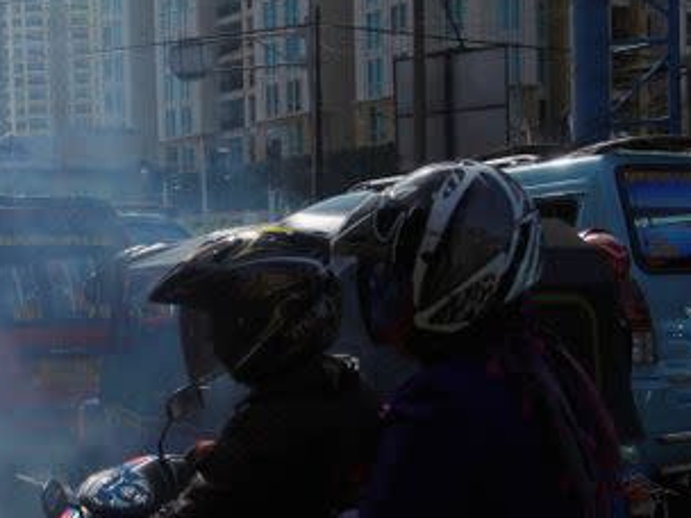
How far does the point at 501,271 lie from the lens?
2346mm

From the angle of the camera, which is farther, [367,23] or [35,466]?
[367,23]

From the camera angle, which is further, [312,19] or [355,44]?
[355,44]

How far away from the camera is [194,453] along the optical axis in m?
2.93

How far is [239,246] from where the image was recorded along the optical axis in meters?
2.84

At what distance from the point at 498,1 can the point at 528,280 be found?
64.9 metres

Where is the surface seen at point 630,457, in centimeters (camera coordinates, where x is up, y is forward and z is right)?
(-106, 684, 148)

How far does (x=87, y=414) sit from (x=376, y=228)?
14.1 feet

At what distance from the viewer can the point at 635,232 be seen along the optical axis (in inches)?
295

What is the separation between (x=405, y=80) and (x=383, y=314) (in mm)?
31255

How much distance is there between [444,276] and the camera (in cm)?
233

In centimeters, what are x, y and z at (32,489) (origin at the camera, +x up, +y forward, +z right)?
(-153, 794, -206)

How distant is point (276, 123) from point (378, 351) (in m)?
71.1

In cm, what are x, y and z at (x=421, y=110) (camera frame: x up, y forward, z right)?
(213, 1861, 103)

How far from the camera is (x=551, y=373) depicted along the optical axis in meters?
2.37

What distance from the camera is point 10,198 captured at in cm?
839

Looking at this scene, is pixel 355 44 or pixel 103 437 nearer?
pixel 103 437

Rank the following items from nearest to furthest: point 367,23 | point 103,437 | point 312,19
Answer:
1. point 103,437
2. point 312,19
3. point 367,23

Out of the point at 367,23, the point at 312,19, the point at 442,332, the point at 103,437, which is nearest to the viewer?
the point at 442,332

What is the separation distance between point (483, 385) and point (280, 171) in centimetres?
5780

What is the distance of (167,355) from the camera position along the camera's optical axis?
7.07 metres

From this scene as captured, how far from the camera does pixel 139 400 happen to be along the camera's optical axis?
7055 mm

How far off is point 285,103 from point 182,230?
63595 millimetres
